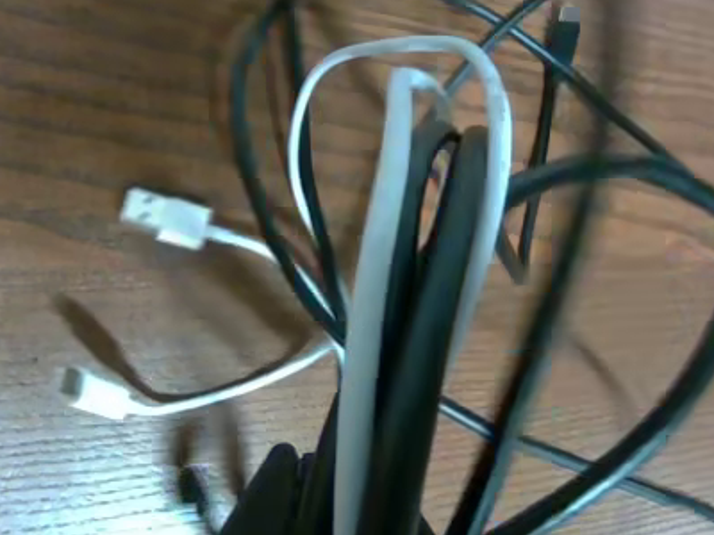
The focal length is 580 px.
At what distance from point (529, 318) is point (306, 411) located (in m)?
0.10

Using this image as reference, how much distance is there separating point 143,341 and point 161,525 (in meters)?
0.06

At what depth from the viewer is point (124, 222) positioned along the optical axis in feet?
0.59

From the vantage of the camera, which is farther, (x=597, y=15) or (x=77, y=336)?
(x=597, y=15)

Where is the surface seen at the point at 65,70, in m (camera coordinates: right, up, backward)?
(-0.090, 0.061, -0.173)

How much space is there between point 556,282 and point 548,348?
0.094 feet

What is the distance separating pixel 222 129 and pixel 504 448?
6.72 inches

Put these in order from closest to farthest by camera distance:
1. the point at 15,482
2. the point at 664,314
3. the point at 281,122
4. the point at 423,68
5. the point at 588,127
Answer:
the point at 15,482
the point at 281,122
the point at 423,68
the point at 588,127
the point at 664,314

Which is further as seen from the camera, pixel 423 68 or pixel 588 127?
pixel 588 127

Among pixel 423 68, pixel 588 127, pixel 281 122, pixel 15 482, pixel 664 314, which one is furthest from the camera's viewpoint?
pixel 664 314

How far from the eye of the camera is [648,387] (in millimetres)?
281

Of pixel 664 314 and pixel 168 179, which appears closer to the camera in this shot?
pixel 168 179

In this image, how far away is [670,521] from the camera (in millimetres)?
289

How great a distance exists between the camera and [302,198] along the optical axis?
0.20 metres

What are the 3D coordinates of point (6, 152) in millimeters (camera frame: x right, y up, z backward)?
(-104, 34, -166)

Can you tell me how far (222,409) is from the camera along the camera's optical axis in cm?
19.5

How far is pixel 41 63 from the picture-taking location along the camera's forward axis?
170mm

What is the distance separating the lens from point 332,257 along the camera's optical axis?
0.685 ft

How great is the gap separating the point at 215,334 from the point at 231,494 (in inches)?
2.20

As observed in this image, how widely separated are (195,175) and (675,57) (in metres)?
0.24

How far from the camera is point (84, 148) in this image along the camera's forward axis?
17.6 cm

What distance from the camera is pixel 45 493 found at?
0.17 meters

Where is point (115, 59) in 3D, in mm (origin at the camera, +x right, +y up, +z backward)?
(-77, 66, -179)
